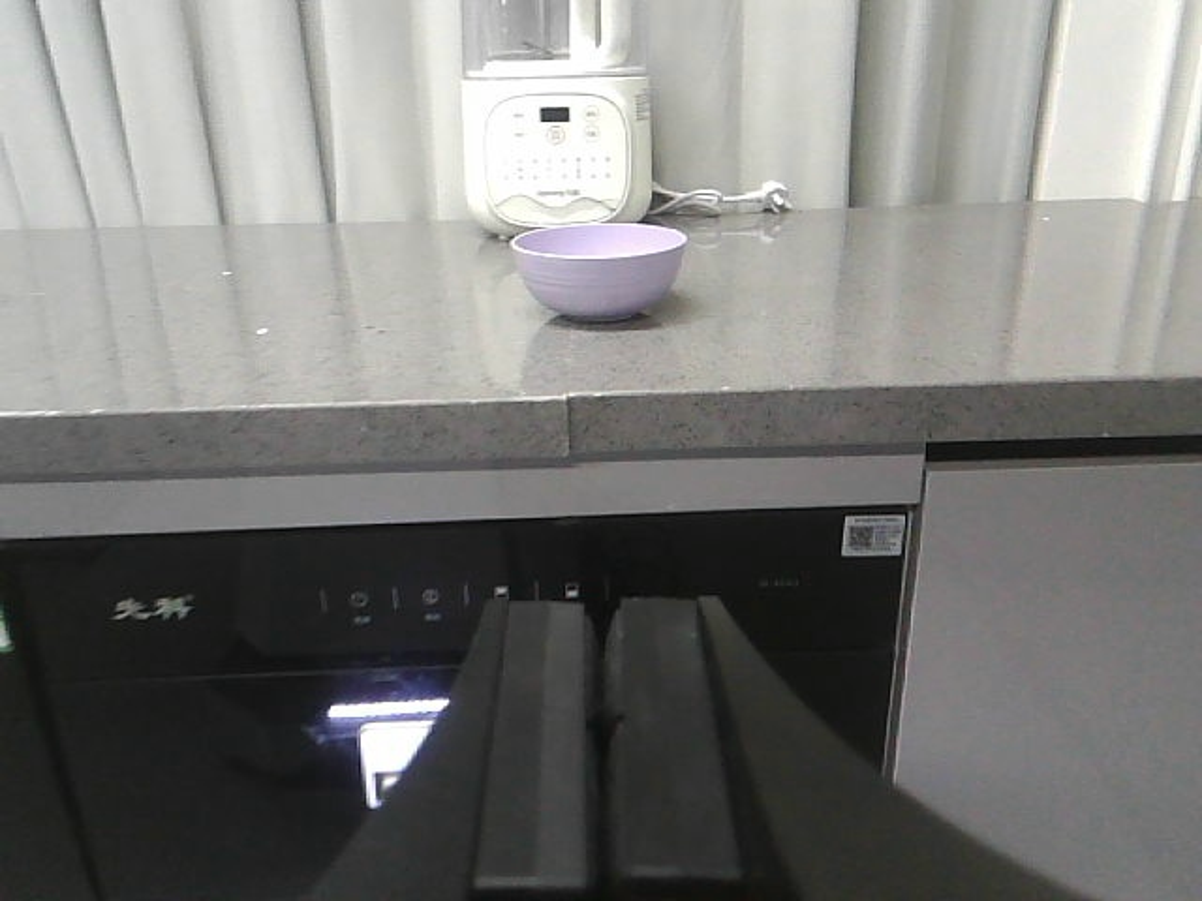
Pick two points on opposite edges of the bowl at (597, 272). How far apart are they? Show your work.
True size ≈ 11.8 cm
Endpoints: (519, 272), (678, 272)
Size in the image = 678 - 519 = 159 px
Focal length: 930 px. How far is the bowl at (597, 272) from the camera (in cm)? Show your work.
Depth = focal length × true size / size in the image = 930 × 11.8 / 159 = 69.0 cm
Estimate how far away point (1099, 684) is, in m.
0.67
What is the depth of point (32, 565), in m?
0.61
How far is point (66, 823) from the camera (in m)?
0.69
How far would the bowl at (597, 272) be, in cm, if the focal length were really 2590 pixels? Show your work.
Depth = focal length × true size / size in the image = 2590 × 11.8 / 159 = 192.2 cm
